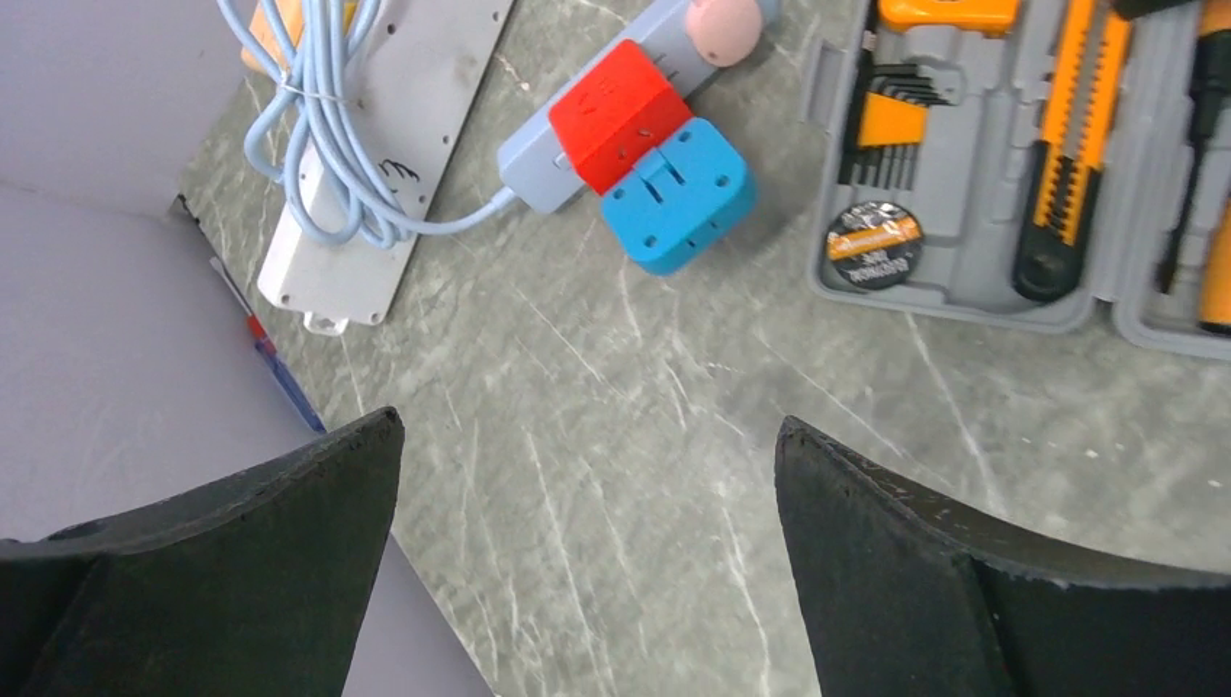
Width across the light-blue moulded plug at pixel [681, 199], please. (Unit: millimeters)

64mm

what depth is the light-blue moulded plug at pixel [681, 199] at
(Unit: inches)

11.0in

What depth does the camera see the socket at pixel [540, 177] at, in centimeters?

36.5cm

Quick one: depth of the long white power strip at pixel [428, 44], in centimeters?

37.6cm

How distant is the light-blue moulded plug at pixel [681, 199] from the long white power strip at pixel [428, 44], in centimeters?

20.9cm

